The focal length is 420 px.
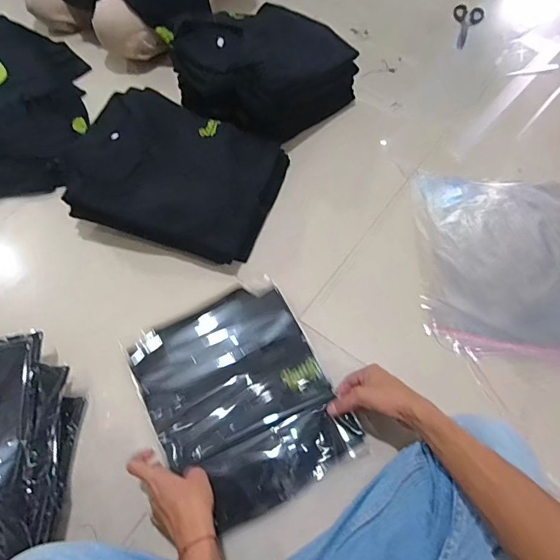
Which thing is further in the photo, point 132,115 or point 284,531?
point 132,115

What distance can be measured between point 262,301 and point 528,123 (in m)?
0.888

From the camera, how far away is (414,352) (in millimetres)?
711

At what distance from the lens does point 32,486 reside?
48.9cm

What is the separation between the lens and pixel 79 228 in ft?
2.631

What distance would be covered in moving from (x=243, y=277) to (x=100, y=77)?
723 millimetres

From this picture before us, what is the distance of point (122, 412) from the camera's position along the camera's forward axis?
63.1 centimetres

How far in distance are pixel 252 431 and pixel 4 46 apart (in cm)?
118.3

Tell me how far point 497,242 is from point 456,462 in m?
0.513

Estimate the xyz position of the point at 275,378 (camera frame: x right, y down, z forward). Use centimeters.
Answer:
(-0.9, 15.5, 66.2)

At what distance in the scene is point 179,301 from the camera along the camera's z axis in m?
0.718

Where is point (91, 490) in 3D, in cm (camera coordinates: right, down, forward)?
(-26.9, 30.0, 58.6)

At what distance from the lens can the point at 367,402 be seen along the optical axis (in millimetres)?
588

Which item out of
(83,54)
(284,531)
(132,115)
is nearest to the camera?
(284,531)

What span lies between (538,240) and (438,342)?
0.975 feet

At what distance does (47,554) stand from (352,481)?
382mm

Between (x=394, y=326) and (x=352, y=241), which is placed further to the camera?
(x=352, y=241)

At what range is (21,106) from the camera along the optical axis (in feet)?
3.125

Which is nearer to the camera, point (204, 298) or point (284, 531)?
point (284, 531)

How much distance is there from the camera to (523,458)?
20.74 inches

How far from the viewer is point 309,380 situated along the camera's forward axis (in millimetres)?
659

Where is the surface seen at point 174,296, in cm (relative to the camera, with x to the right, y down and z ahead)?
(-18.7, 2.8, 72.4)

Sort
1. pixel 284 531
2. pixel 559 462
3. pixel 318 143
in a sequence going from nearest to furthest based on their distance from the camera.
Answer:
pixel 284 531 → pixel 559 462 → pixel 318 143
